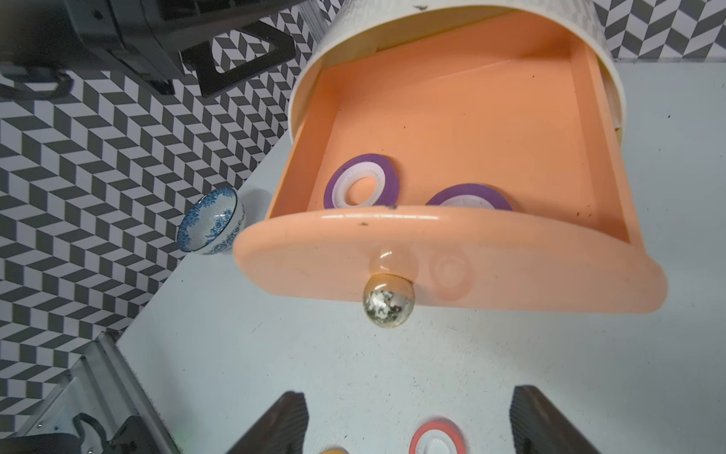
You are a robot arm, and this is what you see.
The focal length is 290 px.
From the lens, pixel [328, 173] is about 215 mm away.
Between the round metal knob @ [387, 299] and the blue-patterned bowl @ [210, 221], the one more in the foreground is the round metal knob.
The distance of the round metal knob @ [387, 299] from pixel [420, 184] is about 85 mm.
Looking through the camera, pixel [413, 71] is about 216 mm away.
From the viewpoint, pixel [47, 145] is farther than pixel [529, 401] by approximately 378 mm.
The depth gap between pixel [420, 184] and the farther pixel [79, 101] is 287 mm.
